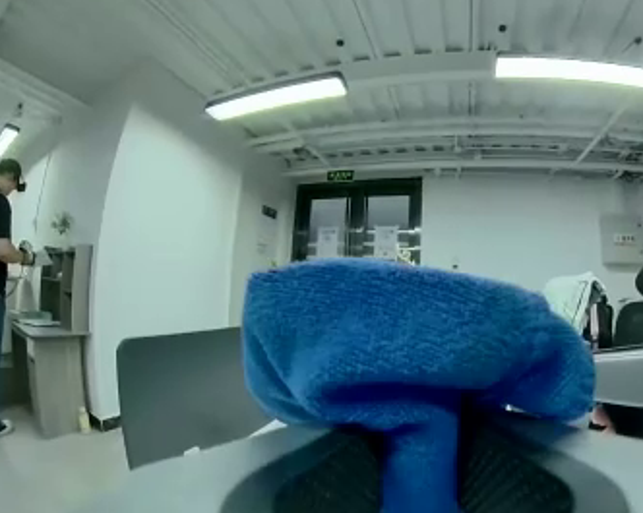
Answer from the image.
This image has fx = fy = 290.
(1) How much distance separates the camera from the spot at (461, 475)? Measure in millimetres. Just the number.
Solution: 77
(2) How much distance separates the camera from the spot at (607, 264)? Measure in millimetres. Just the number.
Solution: 2479
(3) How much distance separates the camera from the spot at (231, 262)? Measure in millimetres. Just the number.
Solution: 3331
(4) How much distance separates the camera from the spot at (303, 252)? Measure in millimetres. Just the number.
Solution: 4475
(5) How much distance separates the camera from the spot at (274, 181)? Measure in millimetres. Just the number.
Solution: 4071
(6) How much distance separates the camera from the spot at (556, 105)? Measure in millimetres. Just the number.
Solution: 2040
